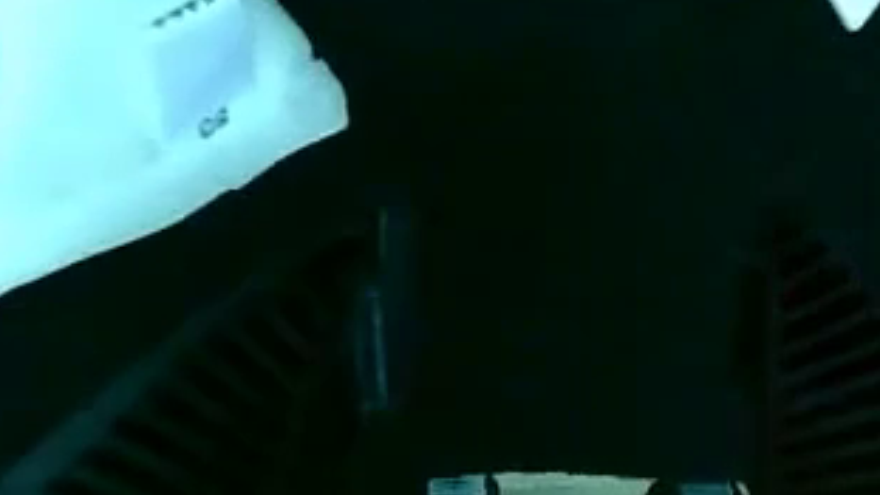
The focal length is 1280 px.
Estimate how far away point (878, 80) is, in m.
0.19
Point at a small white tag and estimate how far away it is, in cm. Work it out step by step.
Location: (196, 38)
Edges: (150, 67), (251, 57)
Apparent size = √((251 − 150)² + (67 − 57)²) = 101 px
Physical size ≈ 1.1 cm
Distance from the camera = focal length × physical size ÷ apparent size = 1280 × 1.1 ÷ 101 = 13.9 cm
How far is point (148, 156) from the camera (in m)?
0.14
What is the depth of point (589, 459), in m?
0.26
